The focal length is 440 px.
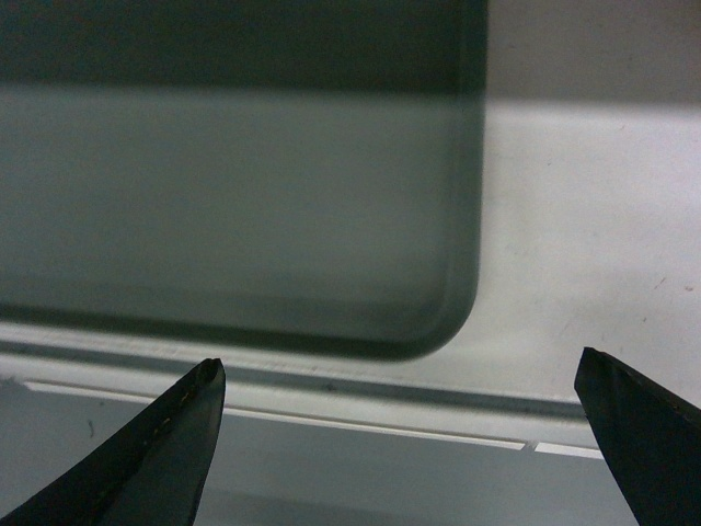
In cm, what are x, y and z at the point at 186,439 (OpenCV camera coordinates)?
(-3.2, 3.2, 8.3)

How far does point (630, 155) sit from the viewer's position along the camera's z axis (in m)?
0.192

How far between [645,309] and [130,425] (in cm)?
18.0

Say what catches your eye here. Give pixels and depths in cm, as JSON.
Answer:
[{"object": "tray", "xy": [236, 186], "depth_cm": 20.1}]

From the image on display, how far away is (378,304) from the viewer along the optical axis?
0.178m

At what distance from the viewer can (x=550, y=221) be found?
0.608ft

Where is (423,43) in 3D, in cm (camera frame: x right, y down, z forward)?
(3.2, -11.2, 21.4)

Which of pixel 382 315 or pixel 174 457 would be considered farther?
pixel 382 315

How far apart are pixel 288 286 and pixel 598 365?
121 mm

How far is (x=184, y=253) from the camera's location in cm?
19.3

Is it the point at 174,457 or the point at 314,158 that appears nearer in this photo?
the point at 174,457

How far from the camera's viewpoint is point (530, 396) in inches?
6.56

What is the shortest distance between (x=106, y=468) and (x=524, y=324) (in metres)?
0.149

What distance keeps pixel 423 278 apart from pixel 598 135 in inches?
4.15

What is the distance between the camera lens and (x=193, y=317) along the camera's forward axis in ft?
0.604

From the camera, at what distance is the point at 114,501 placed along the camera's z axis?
0.063m

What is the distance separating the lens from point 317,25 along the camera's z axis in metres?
0.226
